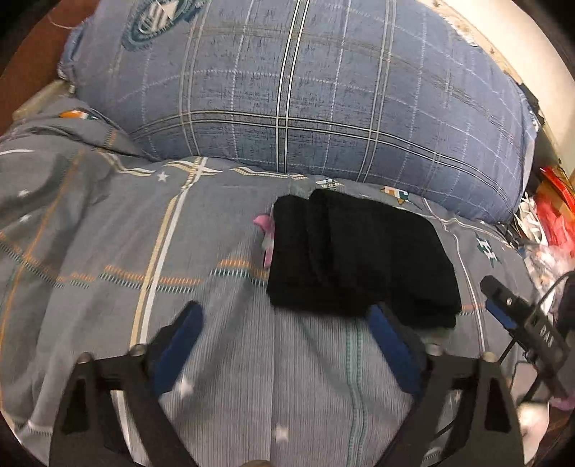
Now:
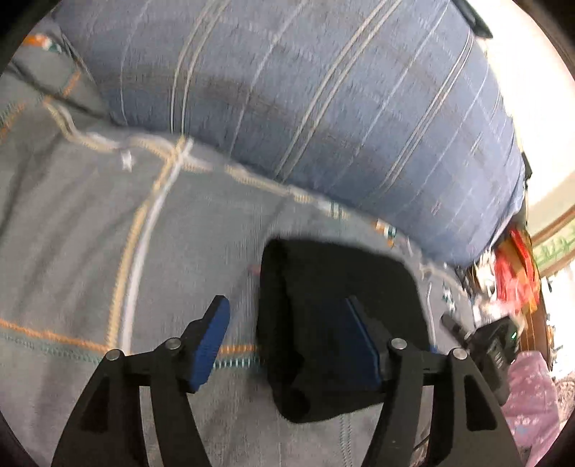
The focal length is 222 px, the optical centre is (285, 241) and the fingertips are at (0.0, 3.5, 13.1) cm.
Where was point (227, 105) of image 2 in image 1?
[221, 124]
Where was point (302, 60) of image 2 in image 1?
[258, 77]
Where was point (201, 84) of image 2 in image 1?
[199, 117]
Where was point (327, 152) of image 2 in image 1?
[306, 134]
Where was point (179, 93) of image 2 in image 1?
[187, 126]
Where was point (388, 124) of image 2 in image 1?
[347, 95]
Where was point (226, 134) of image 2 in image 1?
[228, 145]
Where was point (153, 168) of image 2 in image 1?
[180, 178]
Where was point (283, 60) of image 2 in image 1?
[245, 82]
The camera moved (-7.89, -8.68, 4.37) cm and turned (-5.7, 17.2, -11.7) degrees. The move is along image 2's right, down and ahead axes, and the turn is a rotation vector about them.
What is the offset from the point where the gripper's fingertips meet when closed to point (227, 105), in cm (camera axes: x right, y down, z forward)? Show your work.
Same point in image 1: (221, 124)
Lens distortion: large, but it has little effect on this depth
With the camera's turn undone = (221, 124) rotated by (5.7, -17.2, 11.7) degrees = (167, 55)
Disparity in x = 167 - 227 = -60 px
Pixels from centre = 167 - 285 = -118 px
Depth = (focal length * move right - pixels from centre * move ahead) / disparity = (222 * (-7.89) - (-118) * 4.37) / (-60) = (-1751.58 - (-515.66)) / (-60) = -1235.92 / (-60) = 20.6 cm
Right of the camera ~ -6.4 cm
Down from the camera ~ -15.2 cm
From the fingertips = (right, down, depth) - fingertips = (-6.4, -15.2, 20.6) - (0.0, 3.5, 13.1) = (-6.4, -18.7, 7.5) cm
If I closed now, would that point be between the fingertips? no
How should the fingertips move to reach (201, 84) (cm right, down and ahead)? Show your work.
Same point in image 1: (199, 117)
Lens distortion: large, but it has little effect on this depth
With the camera's turn undone = (199, 117) rotated by (5.7, -17.2, 11.7) degrees = (138, 34)
Disparity in x = 138 - 201 = -63 px
Pixels from centre = 138 - 285 = -147 px
Depth = (focal length * move right - pixels from centre * move ahead) / disparity = (222 * (-7.89) - (-147) * 4.37) / (-63) = (-1751.58 - (-642.39)) / (-63) = -1109.19 / (-63) = 17.6 cm
Right of the camera ~ -8.8 cm
Down from the camera ~ -16.5 cm
From the fingertips = (right, down, depth) - fingertips = (-8.8, -16.5, 17.6) - (0.0, 3.5, 13.1) = (-8.8, -20.0, 4.5) cm
If I closed now, would that point be between the fingertips? no
